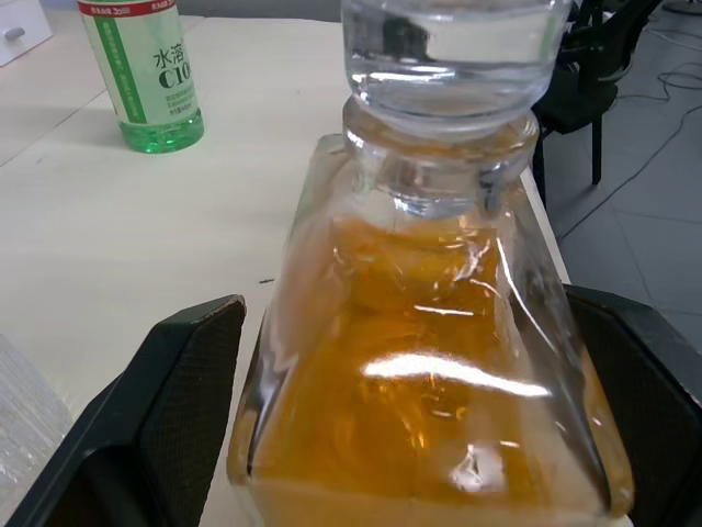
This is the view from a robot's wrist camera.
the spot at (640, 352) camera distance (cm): 6.7
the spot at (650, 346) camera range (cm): 6.6
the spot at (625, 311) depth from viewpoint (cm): 7.4
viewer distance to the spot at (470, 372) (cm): 7.4
